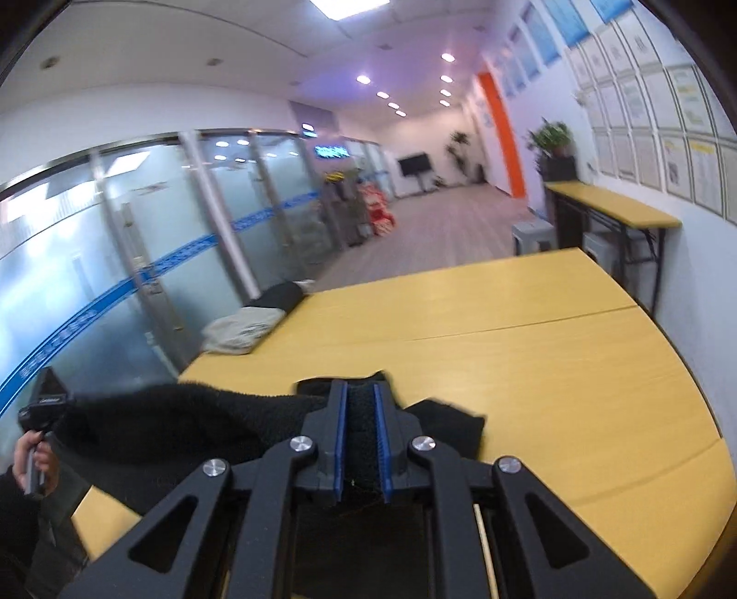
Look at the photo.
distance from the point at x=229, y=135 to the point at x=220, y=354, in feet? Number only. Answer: 9.2
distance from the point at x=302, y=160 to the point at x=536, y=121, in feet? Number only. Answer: 10.8
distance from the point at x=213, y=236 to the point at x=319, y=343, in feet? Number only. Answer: 6.9
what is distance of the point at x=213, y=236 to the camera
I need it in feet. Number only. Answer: 7.6
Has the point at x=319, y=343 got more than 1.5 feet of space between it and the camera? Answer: Yep.
